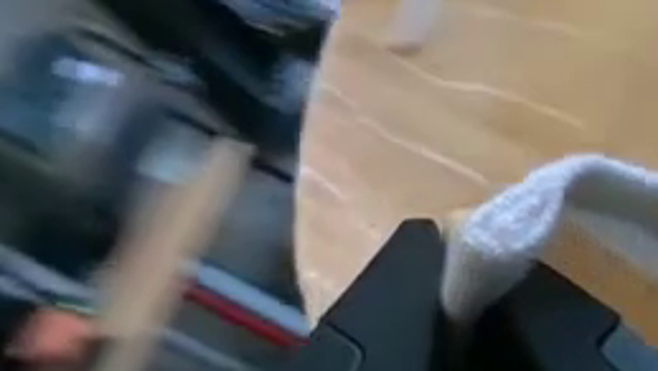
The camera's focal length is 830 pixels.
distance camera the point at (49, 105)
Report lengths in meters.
Approximately 3.38 metres.

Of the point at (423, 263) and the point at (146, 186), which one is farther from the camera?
The point at (146, 186).

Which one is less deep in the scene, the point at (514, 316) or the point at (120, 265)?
The point at (514, 316).

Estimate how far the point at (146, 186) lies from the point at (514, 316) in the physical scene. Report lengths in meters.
Approximately 3.50 metres.

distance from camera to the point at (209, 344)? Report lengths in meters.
Approximately 3.54 metres.

